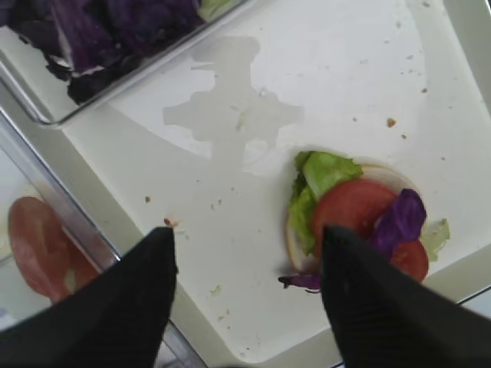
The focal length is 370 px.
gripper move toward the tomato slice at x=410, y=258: right by 101 millimetres, down by 68 millimetres, forward by 93 millimetres
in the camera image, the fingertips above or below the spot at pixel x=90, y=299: above
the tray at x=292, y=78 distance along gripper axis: 127 millimetres
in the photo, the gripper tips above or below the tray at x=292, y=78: below
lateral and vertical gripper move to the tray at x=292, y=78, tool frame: right by 28 millimetres, up by 37 millimetres
